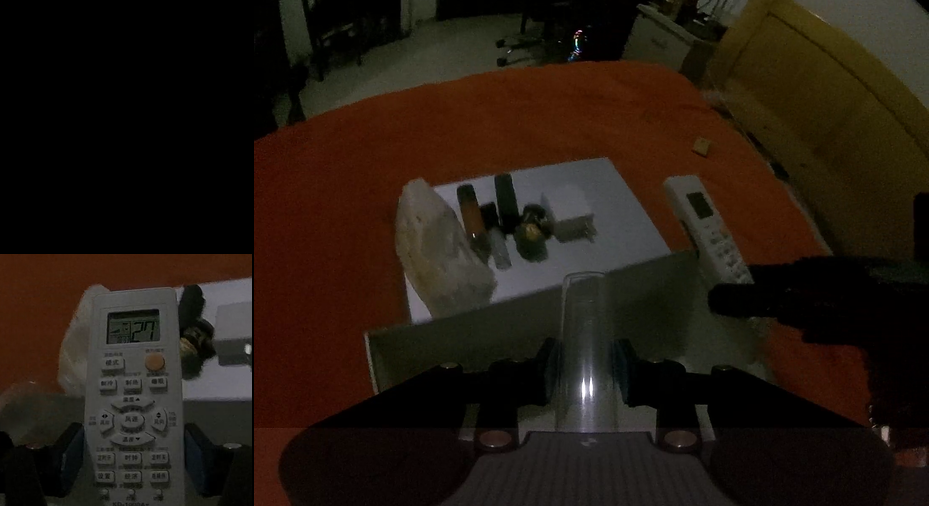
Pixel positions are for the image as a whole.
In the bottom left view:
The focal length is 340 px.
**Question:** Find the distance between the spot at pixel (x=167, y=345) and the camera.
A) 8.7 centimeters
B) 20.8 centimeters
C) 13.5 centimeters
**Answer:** C)

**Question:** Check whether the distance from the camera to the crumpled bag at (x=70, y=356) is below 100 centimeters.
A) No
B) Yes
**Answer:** B)

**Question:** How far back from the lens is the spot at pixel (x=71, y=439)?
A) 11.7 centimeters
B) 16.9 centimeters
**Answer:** A)

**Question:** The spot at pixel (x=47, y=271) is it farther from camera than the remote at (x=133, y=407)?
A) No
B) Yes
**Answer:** B)

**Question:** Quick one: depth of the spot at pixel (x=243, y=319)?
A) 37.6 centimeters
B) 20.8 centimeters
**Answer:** A)

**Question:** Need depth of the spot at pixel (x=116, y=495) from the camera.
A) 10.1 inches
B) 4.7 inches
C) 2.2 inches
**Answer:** B)

